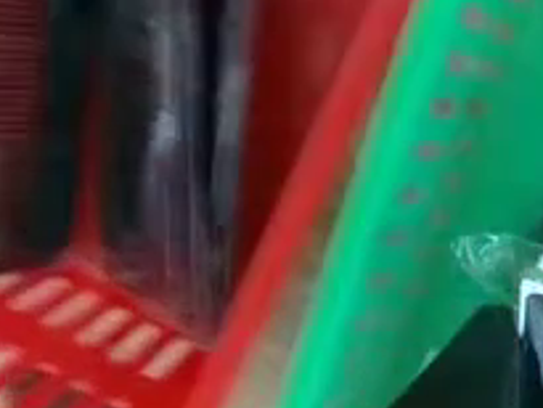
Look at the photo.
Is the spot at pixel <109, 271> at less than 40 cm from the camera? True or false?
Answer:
true
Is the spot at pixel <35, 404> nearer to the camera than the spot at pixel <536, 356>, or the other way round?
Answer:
the spot at pixel <536, 356>
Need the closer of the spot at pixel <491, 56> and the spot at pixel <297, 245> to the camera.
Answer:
the spot at pixel <297, 245>
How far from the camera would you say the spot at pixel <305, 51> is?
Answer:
roughly 17.3 cm
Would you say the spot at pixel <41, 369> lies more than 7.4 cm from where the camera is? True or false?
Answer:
true
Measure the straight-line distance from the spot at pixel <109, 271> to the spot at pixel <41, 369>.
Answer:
roughly 2.3 cm
